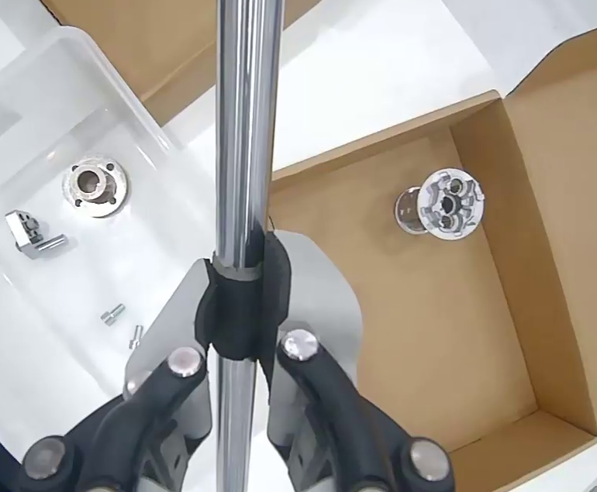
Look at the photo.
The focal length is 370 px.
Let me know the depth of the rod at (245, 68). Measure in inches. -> 4.0 in
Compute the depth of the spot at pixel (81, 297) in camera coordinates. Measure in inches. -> 12.7 in
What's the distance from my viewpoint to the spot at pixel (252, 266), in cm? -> 12.5 cm
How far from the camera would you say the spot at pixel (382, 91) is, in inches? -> 14.5 in
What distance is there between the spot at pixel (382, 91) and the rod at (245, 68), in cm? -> 30.0 cm
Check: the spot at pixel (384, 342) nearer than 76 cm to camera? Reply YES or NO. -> YES
